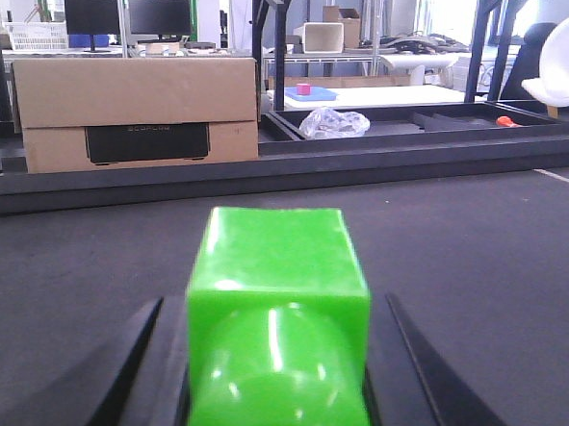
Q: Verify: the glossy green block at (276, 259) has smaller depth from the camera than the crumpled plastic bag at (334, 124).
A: yes
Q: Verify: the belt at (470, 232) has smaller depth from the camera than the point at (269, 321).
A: no
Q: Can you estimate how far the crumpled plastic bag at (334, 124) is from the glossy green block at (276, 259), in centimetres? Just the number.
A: 173
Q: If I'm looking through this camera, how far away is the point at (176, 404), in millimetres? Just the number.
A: 83
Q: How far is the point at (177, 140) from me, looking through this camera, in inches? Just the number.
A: 38
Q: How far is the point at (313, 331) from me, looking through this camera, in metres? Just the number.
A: 0.09
